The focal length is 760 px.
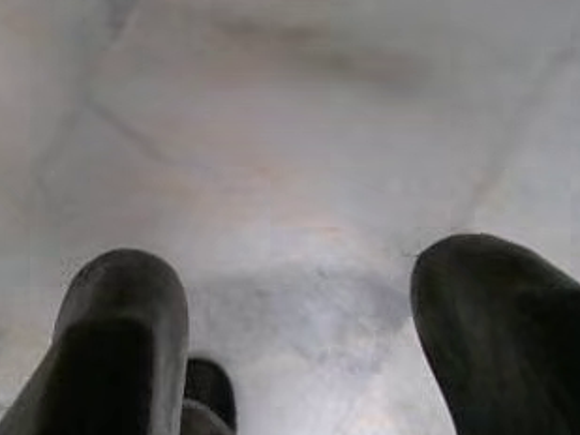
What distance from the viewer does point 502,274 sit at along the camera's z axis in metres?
0.087

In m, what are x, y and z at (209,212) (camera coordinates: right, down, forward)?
(-0.068, -0.004, 0.629)

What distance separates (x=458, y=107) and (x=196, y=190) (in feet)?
0.748

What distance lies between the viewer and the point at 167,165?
630 mm

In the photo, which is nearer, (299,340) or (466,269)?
(466,269)

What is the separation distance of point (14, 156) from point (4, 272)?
0.099 metres

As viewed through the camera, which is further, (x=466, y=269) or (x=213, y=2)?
(x=213, y=2)

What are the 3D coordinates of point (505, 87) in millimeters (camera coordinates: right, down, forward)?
(177, -108, 651)

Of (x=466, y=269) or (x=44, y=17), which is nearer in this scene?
(x=466, y=269)

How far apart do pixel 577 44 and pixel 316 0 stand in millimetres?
219

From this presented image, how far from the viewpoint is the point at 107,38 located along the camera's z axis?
63.8 cm

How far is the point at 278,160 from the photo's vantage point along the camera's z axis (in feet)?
2.084

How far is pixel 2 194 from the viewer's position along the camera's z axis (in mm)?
622

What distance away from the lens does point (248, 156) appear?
0.634 metres

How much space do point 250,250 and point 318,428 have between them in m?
0.156

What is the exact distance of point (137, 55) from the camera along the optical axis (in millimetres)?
637

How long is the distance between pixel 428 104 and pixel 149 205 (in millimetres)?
247

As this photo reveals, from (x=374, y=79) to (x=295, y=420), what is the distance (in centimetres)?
29.0

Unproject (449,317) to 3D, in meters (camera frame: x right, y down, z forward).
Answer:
(0.019, 0.012, 0.092)

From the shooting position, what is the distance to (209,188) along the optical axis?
63.0 centimetres

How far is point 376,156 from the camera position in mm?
640
